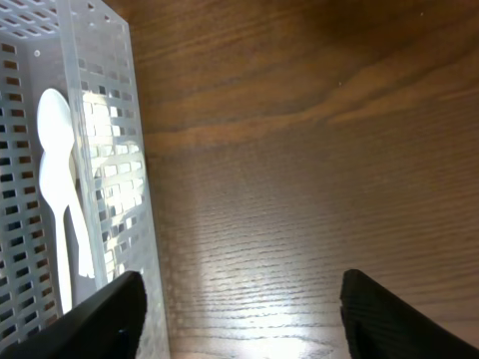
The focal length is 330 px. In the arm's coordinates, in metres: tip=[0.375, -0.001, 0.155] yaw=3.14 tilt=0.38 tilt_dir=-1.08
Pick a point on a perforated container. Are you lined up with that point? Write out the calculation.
Perforated container: at (11, 48)
Spot straight below the gripper: (278, 202)
Error right in the image ≈ -0.235 m
Error up in the image ≈ 0.131 m
Image right, in the arm's axes = (cos(yaw), sin(yaw)) = (cos(3.14), sin(3.14)) = (-1.000, 0.002)
Image up, in the arm's axes = (-sin(yaw), cos(yaw)) = (-0.002, -1.000)
Move = error right · image right + error up · image up = -0.235 · (-1.000, 0.002) + 0.131 · (-0.002, -1.000) = (0.235, -0.131) m
New position = tip + move = (0.375, -0.001) + (0.235, -0.131) = (0.610, -0.132) m
Length of the move = √(0.235² + (-0.131)²) = 0.269 m
Lined up (within 0.02 m)? 0.269 ≥ 0.02, so no
